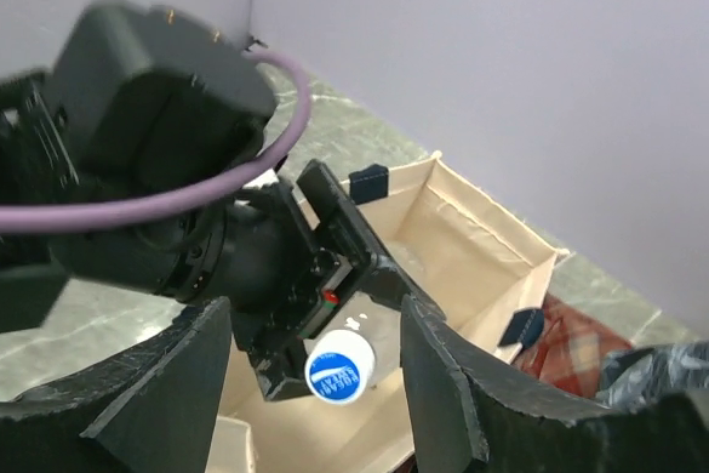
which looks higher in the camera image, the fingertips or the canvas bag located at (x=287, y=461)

The fingertips.

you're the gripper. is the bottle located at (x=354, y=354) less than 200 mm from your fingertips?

Yes.

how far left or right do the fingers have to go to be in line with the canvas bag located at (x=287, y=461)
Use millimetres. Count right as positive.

-42

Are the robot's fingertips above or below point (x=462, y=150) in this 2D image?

Below.

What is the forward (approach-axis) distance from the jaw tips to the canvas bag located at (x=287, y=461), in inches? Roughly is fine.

3

